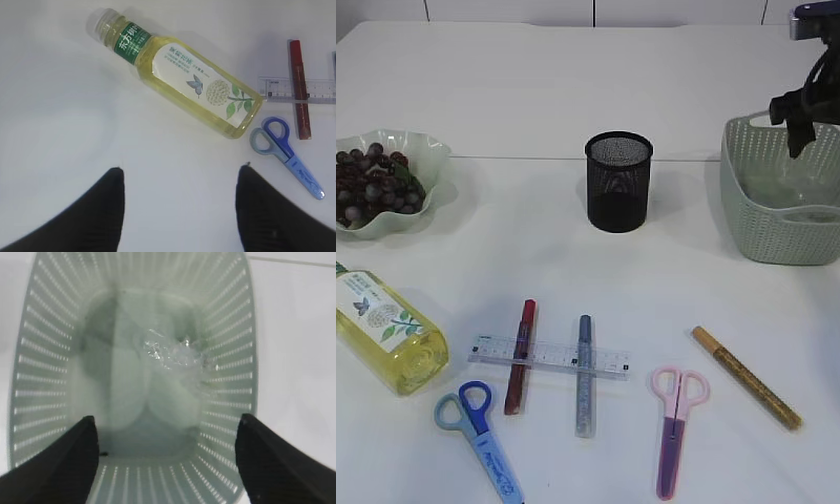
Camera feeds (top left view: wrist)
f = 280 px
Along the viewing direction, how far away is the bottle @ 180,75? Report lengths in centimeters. I'd say 30.5 cm.
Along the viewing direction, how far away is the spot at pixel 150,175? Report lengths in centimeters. I'd say 36.2 cm.
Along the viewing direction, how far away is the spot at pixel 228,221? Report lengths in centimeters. I'd say 36.8 cm.
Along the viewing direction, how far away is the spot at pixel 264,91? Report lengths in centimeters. I'd say 36.9 cm.
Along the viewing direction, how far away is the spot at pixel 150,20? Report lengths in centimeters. I'd say 36.7 cm.
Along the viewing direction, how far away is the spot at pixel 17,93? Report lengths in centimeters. I'd say 35.2 cm.
